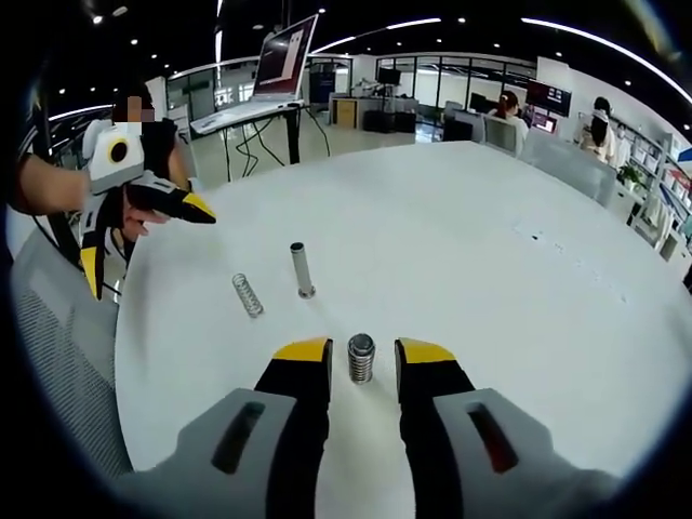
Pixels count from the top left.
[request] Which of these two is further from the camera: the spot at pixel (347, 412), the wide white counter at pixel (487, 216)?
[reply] wide white counter at pixel (487, 216)
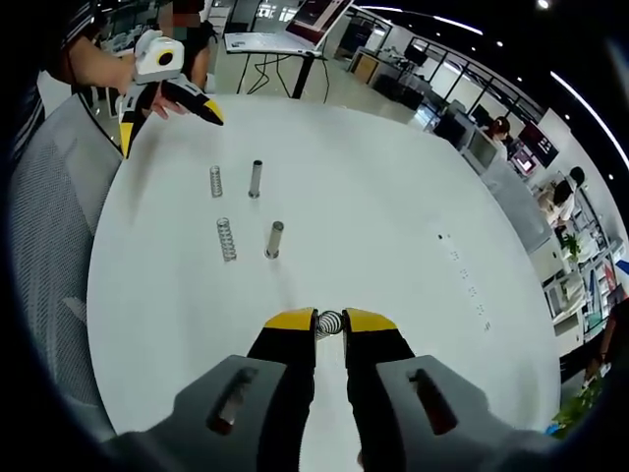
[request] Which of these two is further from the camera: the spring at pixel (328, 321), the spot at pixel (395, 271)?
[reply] spot at pixel (395, 271)
